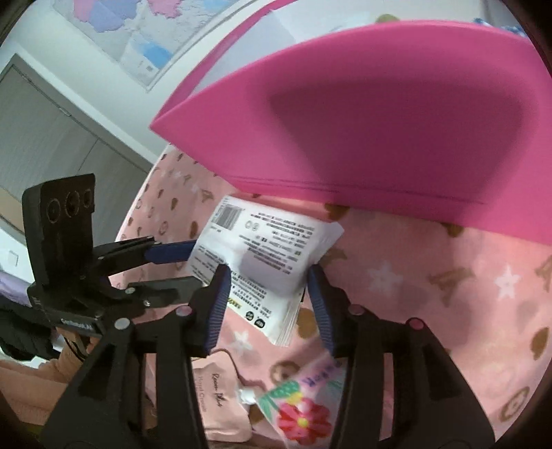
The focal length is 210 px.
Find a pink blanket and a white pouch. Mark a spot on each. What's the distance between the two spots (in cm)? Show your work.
Pink blanket: pixel (431, 276), depth ~ 8.4 cm
White pouch: pixel (262, 256), depth ~ 13.4 cm
Difference in the image plane ~ 9.0 cm
Depth difference = 13.4 - 8.4 = 5.0 cm
Distance = sqrt(difference in the image plane**2 + depth difference**2) = sqrt(9.0**2 + 5.0**2) = 10.3 cm
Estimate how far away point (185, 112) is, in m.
0.089
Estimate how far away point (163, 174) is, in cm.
36.5
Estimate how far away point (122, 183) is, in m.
1.150
